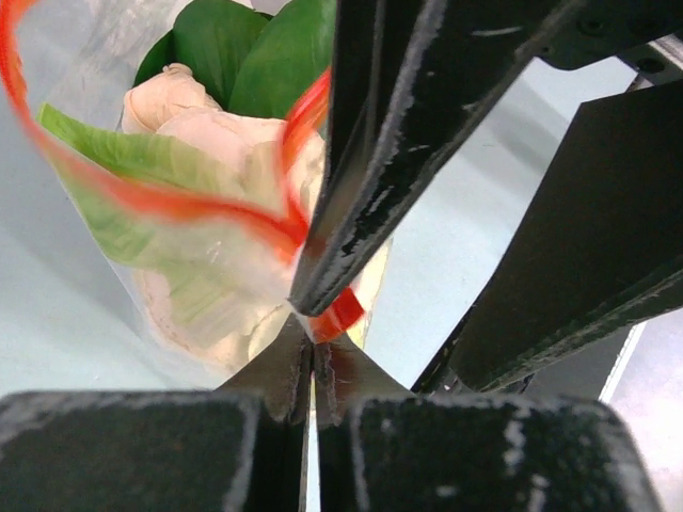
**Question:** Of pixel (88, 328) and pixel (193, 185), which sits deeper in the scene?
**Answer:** pixel (88, 328)

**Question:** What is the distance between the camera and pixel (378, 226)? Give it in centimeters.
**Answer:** 7.9

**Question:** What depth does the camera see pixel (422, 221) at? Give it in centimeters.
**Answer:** 41.8

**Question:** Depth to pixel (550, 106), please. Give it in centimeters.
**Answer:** 52.3

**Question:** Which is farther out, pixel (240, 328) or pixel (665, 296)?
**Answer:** pixel (240, 328)

